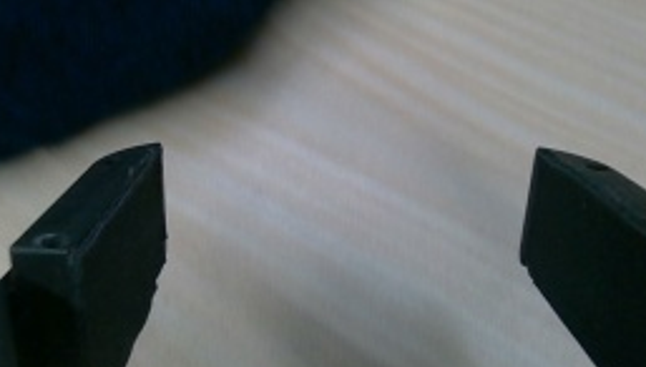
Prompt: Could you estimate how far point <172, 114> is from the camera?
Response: Around 15.7 cm.

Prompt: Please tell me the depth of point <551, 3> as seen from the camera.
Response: Around 17.8 cm.

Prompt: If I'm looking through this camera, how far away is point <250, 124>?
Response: Around 15.6 cm.

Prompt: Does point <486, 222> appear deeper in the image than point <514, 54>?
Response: No.

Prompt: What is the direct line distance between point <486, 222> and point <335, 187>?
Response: Around 4.0 cm.

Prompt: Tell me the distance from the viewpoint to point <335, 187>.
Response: Around 14.8 cm.

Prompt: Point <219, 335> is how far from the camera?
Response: Around 13.1 cm.

